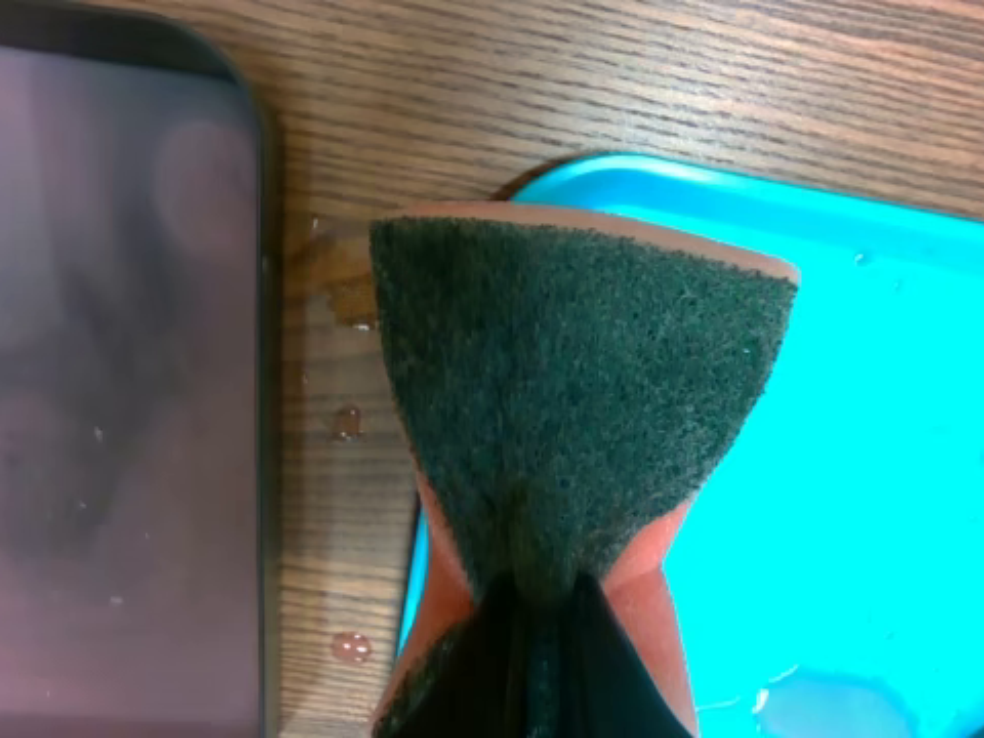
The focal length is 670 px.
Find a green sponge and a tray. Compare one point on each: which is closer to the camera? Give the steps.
Green sponge: at (583, 341), depth: about 8.6 cm
Tray: at (896, 581), depth: about 25.4 cm
Comparison: 8.6 < 25.4
Closer: green sponge
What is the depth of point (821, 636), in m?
0.260
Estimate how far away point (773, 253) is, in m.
0.213
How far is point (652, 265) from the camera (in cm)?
8.7
